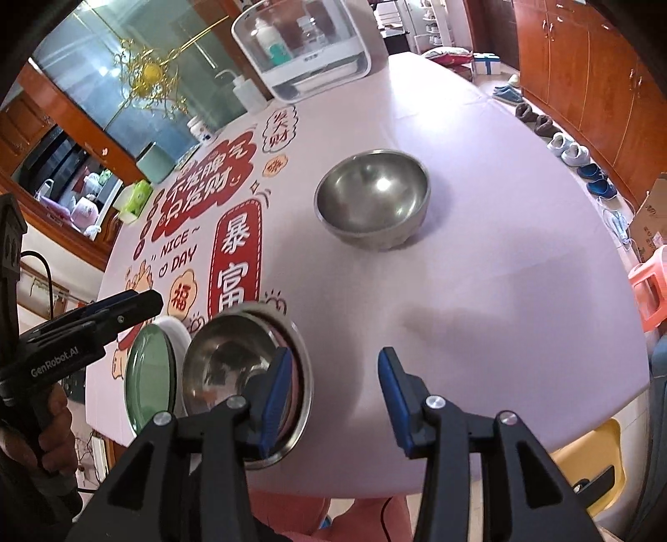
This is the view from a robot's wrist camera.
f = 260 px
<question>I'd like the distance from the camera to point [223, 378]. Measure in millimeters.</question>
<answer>202</answer>
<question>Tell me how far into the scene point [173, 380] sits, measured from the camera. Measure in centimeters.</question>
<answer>23.9</answer>
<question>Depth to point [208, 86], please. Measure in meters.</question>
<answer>0.525</answer>
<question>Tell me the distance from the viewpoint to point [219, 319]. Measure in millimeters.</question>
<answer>207</answer>
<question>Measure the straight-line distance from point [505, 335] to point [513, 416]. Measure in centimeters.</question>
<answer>13.9</answer>
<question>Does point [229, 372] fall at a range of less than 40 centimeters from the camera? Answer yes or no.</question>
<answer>yes</answer>
